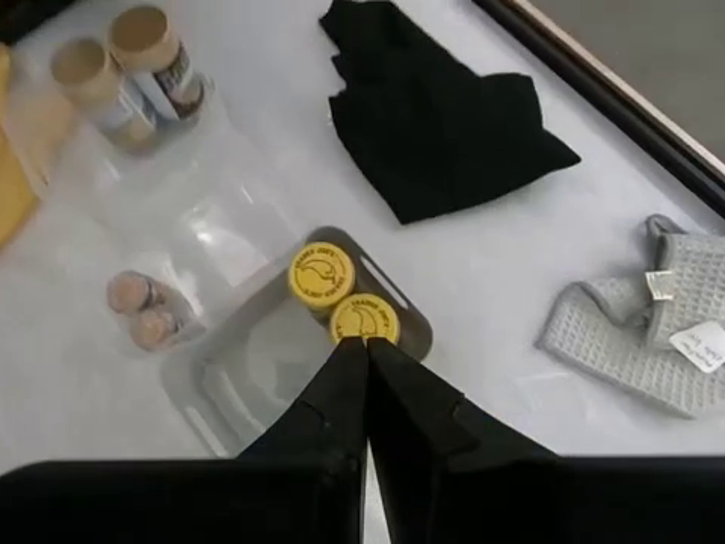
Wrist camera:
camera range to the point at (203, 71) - 55cm
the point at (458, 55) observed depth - 54cm
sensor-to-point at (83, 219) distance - 50cm
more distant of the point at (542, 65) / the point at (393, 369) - The point at (542, 65)
